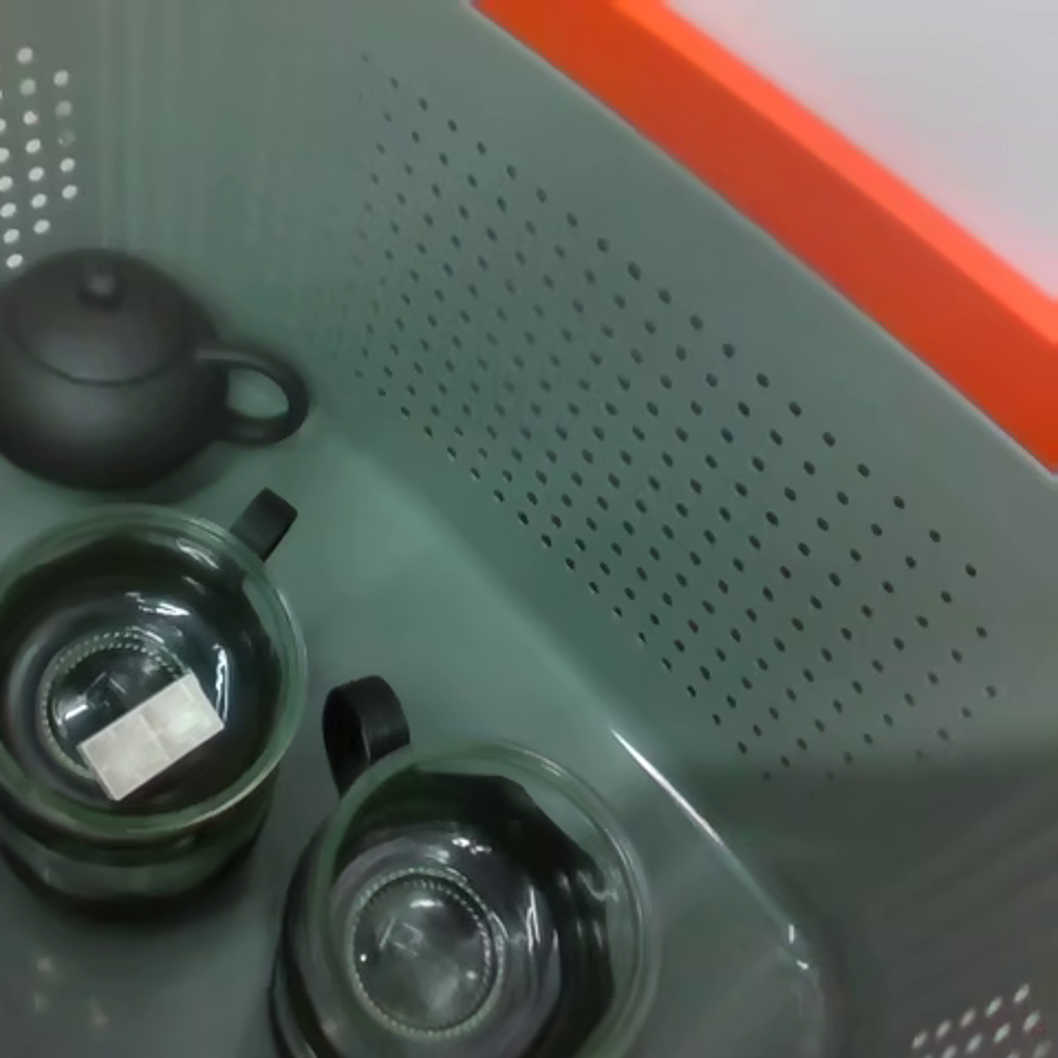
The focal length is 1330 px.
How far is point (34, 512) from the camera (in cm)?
41.3
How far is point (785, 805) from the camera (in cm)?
36.5
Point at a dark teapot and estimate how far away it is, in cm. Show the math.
Position in the image: (95, 369)
Endpoints: (88, 251), (162, 475)
Apparent size = sqrt((162 - 88)^2 + (475 - 251)^2) = 236 px
Real size ≈ 7.1 cm
Distance = focal length * real size / apparent size = 1330 * 7.1 / 236 = 40.0 cm
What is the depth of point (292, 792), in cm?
37.4
